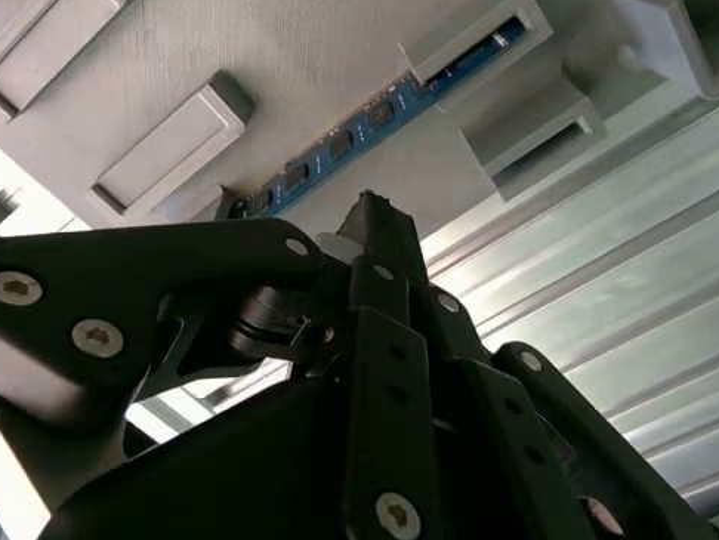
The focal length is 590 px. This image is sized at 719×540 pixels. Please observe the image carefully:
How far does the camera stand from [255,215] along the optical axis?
7.42 inches

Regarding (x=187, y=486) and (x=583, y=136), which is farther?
(x=583, y=136)

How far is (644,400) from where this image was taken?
0.896ft

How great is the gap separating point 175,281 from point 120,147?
117 mm

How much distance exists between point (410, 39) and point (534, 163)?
0.053m

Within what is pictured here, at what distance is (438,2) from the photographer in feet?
0.564

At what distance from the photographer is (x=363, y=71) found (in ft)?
0.597

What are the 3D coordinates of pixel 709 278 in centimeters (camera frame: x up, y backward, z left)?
(-0.4, -23.7, -13.9)

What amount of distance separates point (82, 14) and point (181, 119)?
38 millimetres

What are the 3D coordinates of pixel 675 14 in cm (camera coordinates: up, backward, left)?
(6.1, -14.2, -7.5)

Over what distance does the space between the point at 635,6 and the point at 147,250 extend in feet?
0.459

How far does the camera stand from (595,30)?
7.02 inches

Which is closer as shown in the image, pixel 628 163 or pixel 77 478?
pixel 77 478

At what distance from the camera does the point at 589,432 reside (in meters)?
0.107

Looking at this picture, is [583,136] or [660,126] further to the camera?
[660,126]

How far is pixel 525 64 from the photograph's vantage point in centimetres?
18.2

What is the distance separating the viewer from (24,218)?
0.211 m

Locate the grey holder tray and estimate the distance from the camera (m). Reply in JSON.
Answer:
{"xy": [305, 14], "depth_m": 0.172}
